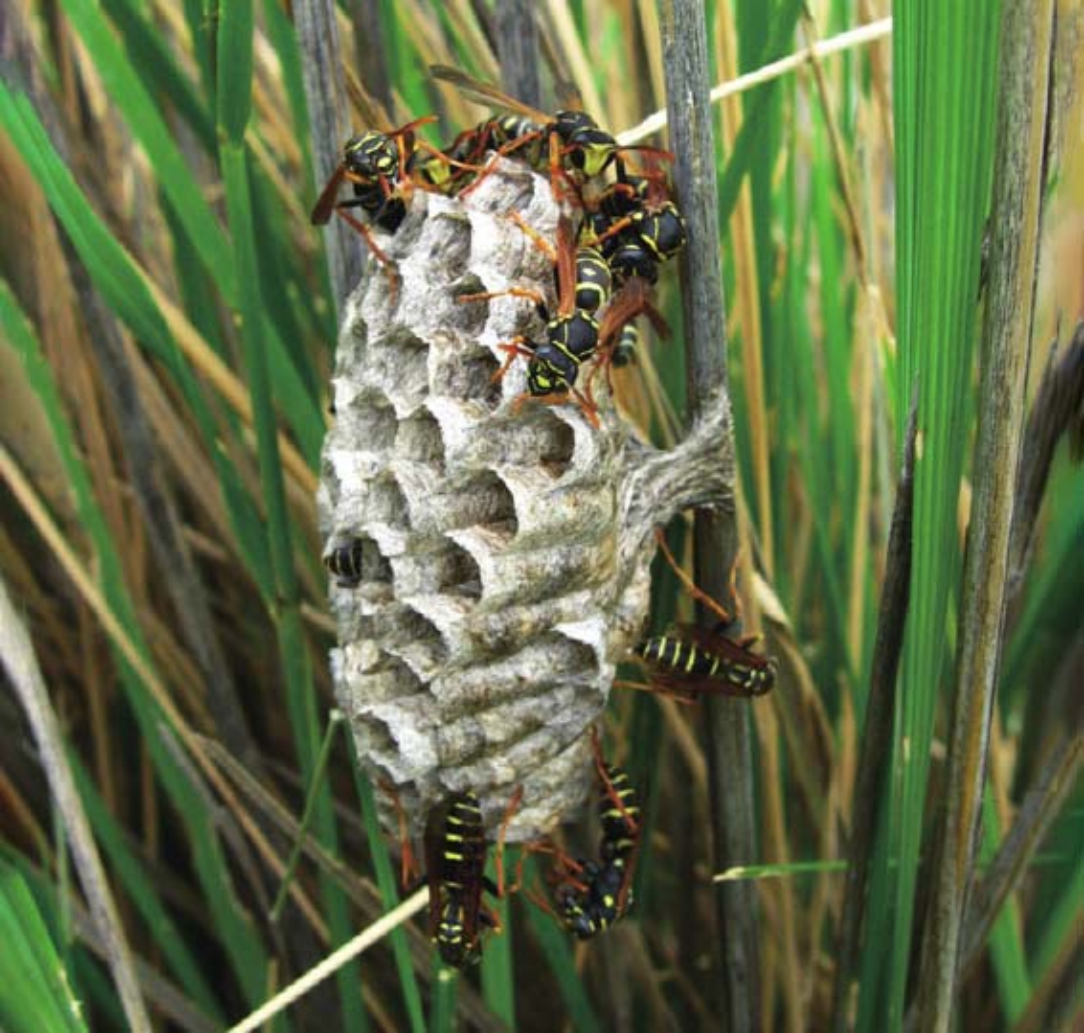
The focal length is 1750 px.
Q1. Compute the depth of the black and yellow wasp at (x=542, y=135) in camera coordinates. Give it in inches. A rough figure will do. Leave out the unit.
A1. 6

Q2. the wasp nest brood comb further than 3 inches from cam
(Y/N)
A2. Y

Q3. camera to the green grass blade at (x=265, y=445) distance pls
Give it in inches. A rough figure will do. Leave out the unit.
A3. 7

Q4. Estimate depth: the surface at (x=439, y=382). Give it in inches. A rough figure will do. Leave out the unit.
A4. 6

Q5. What is the depth value of the surface at (x=401, y=512), in inches? A rough figure will do. Leave out the unit.
A5. 6

Q6. What's the z-distance of the surface at (x=1048, y=345) from the camera, in inches? A rough figure will do. Leave out the unit.
A6. 6

Q7. Distance of the green grass blade at (x=265, y=445) relative to the wasp nest brood comb at (x=481, y=518), in inches? A rough figure will do. Leave out the unit.
A7. 1

